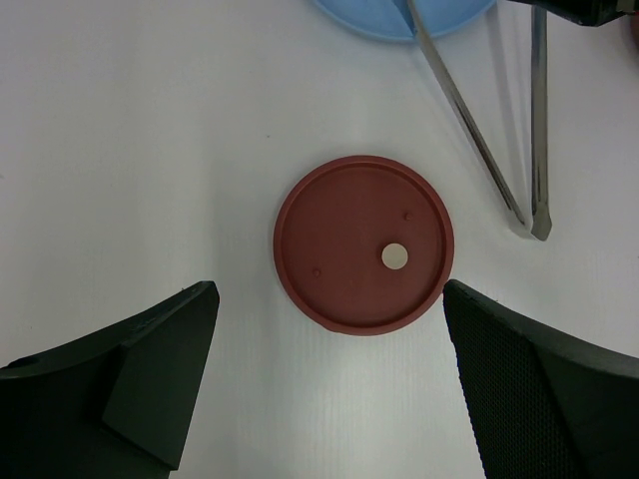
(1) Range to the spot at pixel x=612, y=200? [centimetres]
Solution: 33.0 centimetres.
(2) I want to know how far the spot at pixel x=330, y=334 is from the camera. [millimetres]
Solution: 317 millimetres.
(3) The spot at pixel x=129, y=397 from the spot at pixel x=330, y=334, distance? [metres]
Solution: 0.239 metres.
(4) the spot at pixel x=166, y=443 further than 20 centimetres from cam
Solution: No.
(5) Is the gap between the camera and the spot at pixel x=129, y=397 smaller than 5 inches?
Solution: Yes.
